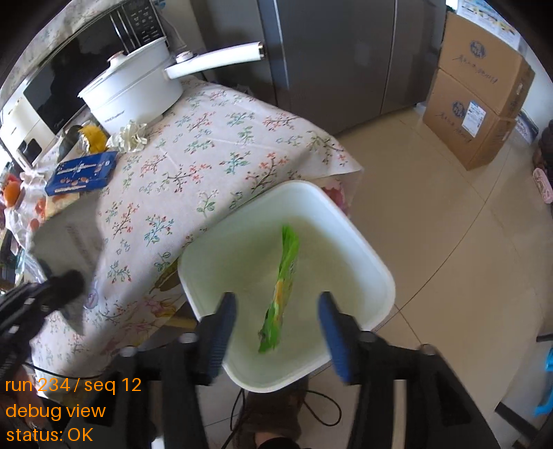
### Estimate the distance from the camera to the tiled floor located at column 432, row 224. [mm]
507

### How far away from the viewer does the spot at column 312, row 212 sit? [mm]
318

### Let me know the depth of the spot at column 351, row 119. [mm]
585

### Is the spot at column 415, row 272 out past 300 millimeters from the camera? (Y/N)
Y

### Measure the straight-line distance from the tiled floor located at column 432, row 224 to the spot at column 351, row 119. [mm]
422

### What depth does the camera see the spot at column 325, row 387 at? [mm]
391

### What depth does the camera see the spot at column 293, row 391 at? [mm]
354

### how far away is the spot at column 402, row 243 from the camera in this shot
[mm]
503

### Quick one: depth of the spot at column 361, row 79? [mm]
455

